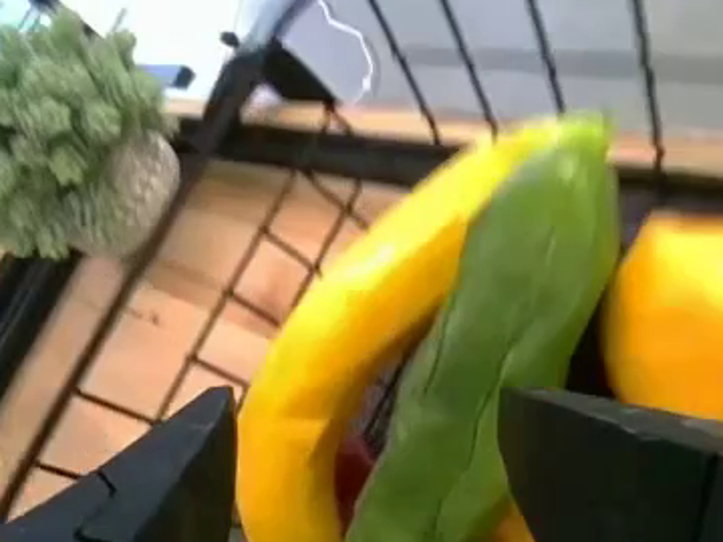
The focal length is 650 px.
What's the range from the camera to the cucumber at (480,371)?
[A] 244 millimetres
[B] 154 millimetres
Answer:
B
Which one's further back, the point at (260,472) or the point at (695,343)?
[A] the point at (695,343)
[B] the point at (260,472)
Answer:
B
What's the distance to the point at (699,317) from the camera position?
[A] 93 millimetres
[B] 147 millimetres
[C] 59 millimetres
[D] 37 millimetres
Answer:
B
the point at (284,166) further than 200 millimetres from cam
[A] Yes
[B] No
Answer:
A
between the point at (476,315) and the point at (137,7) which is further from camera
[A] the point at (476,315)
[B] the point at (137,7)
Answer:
B
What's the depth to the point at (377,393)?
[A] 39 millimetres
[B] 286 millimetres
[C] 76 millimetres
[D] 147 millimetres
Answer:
B
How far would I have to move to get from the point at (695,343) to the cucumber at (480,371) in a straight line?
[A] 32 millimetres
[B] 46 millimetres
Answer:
B
